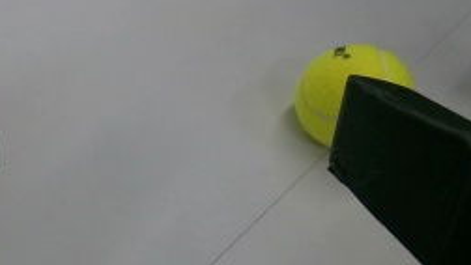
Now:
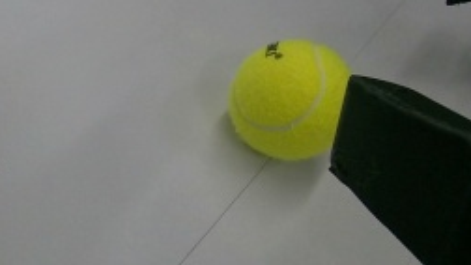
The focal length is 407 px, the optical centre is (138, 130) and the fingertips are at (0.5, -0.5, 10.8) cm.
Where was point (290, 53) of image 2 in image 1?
[357, 54]
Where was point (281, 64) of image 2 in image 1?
[348, 63]
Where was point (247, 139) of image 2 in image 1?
[310, 129]
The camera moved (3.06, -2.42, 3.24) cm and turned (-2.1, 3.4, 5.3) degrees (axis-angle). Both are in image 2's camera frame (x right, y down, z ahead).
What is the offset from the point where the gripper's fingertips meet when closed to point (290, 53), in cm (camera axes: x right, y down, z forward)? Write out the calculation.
Same point in image 1: (357, 54)
Lens distortion: small
Without the rotation = (357, 54) rotated by (2.1, -3.4, -5.3) degrees = (320, 22)
Disparity in y = 22 - 53 = -31 px
Pixels from centre = 22 - 130 = -108 px
Depth = (focal length · move down - pixels from centre · move ahead) / disparity = (407 · (-2.42) - (-108) · 3.24) / (-31) = (-984.94 - (-349.92)) / (-31) = -635.02 / (-31) = 20.5 cm
Right of the camera = (x - centre x) · depth / focal length = (290 - 138) · 20.5 / 407 = 7.7 cm
Down from the camera = (y - centre y) · depth / focal length = (53 - 130) · 20.5 / 407 = -3.9 cm
From the fingertips = (right, down, depth) - fingertips = (7.7, -3.9, 20.5) - (0.5, -0.5, 10.8) = (7.2, -3.4, 9.7) cm
Would the fingertips close on that exact spot? no
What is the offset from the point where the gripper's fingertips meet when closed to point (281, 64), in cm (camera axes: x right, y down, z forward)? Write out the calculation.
Same point in image 1: (348, 63)
Lens distortion: small
Without the rotation = (348, 63) rotated by (2.1, -3.4, -5.3) degrees = (312, 32)
Disparity in y = 32 - 64 = -32 px
Pixels from centre = 32 - 130 = -98 px
Depth = (focal length · move down - pixels from centre · move ahead) / disparity = (407 · (-2.42) - (-98) · 3.24) / (-32) = (-984.94 - (-317.52)) / (-32) = -667.42 / (-32) = 20.9 cm
Right of the camera = (x - centre x) · depth / focal length = (281 - 138) · 20.9 / 407 = 7.3 cm
Down from the camera = (y - centre y) · depth / focal length = (64 - 130) · 20.9 / 407 = -3.4 cm
From the fingertips = (right, down, depth) - fingertips = (7.3, -3.4, 20.9) - (0.5, -0.5, 10.8) = (6.8, -2.9, 10.1) cm
Would the fingertips close on that exact spot? no
